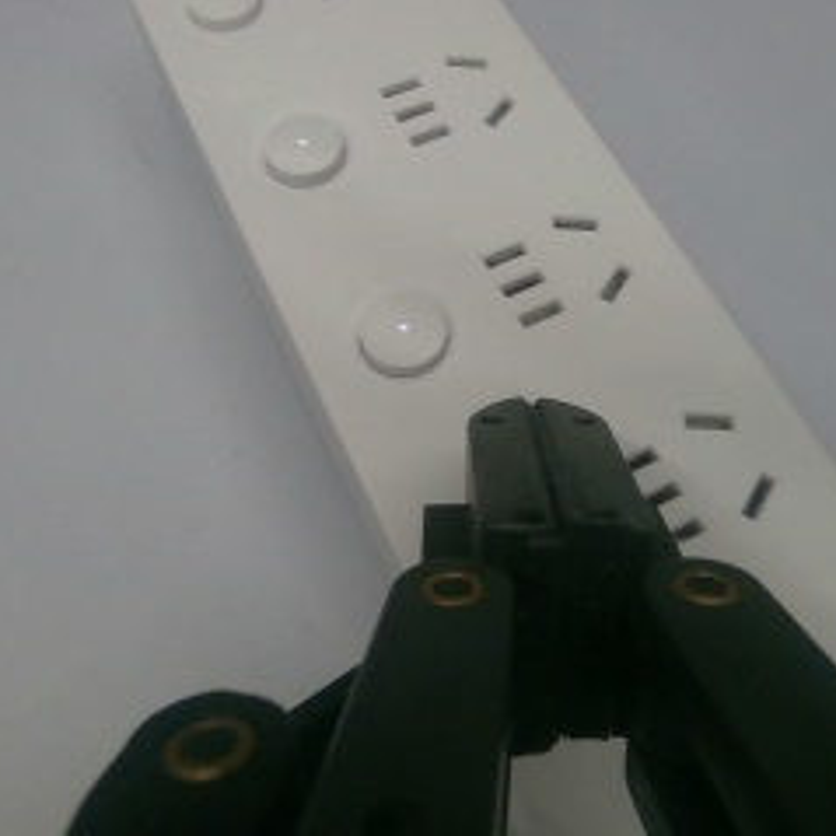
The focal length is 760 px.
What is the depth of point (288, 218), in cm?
13.5
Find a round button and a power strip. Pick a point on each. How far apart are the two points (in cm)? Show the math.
Round button: at (404, 323), depth ≈ 12.6 cm
Power strip: at (477, 274), depth ≈ 13.2 cm
Difference across the image ≈ 1.5 cm
Depth difference = 13.2 - 12.6 = 0.6 cm
Distance = √(difference across the image² + depth difference²) = √(1.5² + 0.6²) = 1.6 cm
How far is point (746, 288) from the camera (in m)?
0.169
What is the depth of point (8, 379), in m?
0.155
